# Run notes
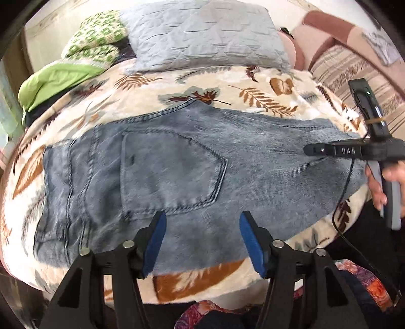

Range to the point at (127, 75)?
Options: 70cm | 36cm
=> 36cm
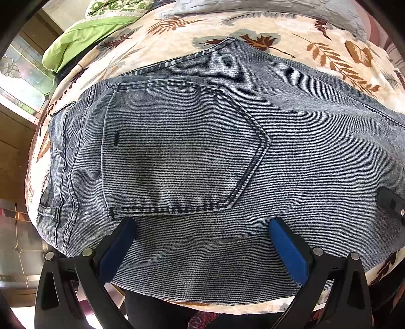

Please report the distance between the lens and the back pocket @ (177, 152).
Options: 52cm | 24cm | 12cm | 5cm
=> 12cm
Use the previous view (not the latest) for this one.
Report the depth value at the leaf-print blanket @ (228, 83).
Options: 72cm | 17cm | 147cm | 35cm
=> 35cm
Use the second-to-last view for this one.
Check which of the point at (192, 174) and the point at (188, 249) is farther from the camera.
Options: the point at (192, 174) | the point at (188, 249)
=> the point at (192, 174)
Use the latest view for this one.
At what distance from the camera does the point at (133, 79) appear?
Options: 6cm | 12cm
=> 12cm
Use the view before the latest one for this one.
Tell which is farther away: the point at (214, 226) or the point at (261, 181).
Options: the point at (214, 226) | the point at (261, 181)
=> the point at (261, 181)
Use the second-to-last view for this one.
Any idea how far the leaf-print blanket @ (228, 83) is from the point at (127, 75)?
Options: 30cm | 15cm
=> 30cm
